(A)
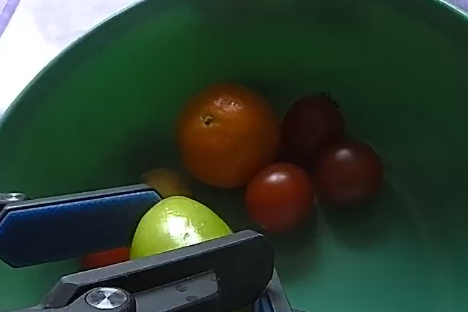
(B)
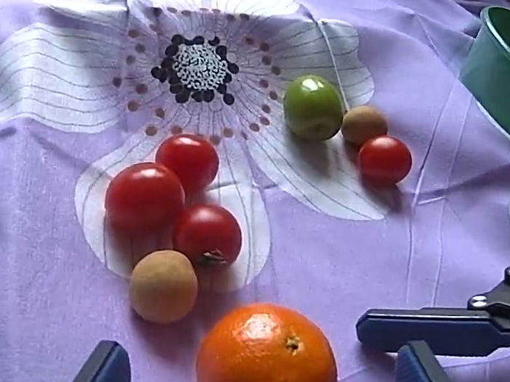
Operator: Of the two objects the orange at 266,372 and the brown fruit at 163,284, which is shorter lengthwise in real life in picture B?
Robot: The brown fruit
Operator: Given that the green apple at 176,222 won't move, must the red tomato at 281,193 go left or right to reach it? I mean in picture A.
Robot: Left
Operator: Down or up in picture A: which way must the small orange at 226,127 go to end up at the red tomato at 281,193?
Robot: Down
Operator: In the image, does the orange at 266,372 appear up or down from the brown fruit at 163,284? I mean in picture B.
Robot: Down
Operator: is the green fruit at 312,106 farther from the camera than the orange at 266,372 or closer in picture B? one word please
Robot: Farther
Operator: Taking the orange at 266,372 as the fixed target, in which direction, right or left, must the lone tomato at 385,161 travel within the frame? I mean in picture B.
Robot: Left
